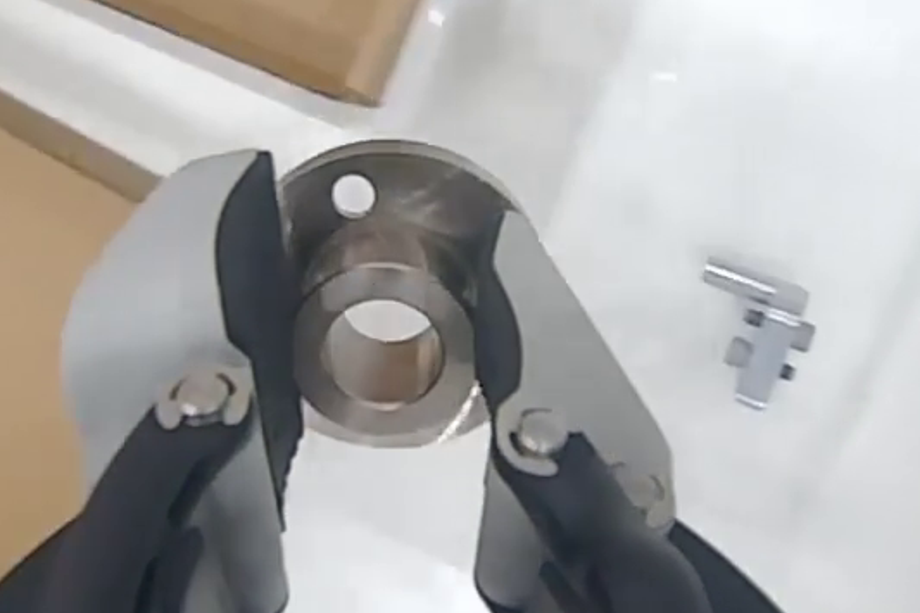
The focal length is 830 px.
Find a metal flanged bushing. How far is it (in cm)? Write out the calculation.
Pixel: (387, 225)
Edges: (396, 142), (396, 446)
Size in the image = 446 - 142 = 304 px
Physical size ≈ 4.8 cm
Depth = focal length * physical size / size in the image = 830 * 4.8 / 304 = 13.1 cm
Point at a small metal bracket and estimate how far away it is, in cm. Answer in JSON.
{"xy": [779, 332], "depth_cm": 27.6}
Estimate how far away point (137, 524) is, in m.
0.08
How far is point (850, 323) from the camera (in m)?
0.28
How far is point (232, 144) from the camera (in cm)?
31.3
